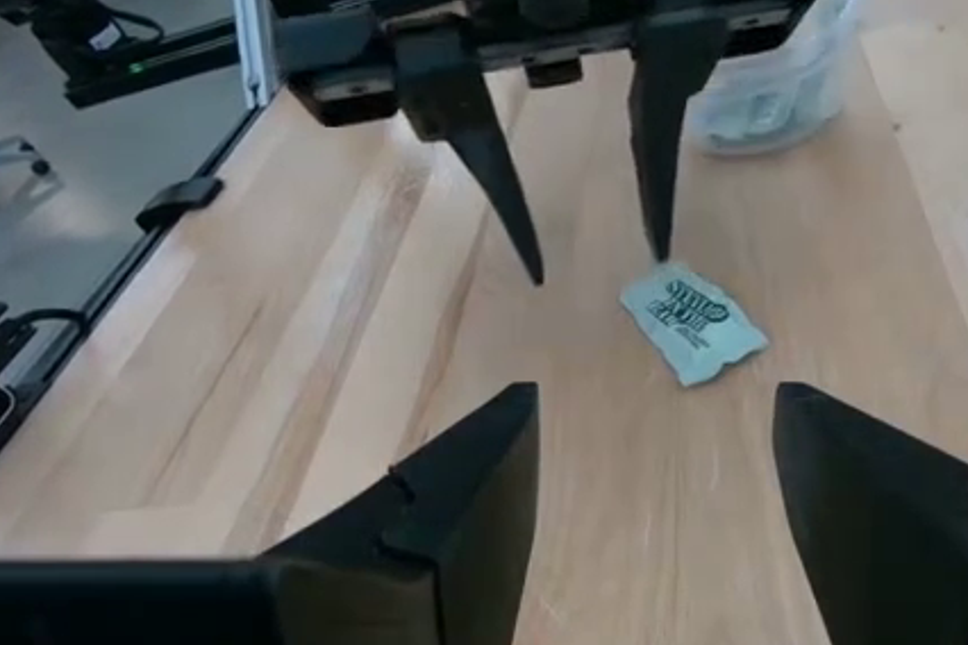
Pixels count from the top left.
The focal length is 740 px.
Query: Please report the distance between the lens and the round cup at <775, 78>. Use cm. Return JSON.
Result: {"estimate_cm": 31}
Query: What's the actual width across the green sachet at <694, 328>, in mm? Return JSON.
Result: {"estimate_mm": 34}
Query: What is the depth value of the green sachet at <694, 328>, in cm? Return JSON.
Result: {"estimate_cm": 27}
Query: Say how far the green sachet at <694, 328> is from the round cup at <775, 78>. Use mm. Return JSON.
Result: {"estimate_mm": 115}
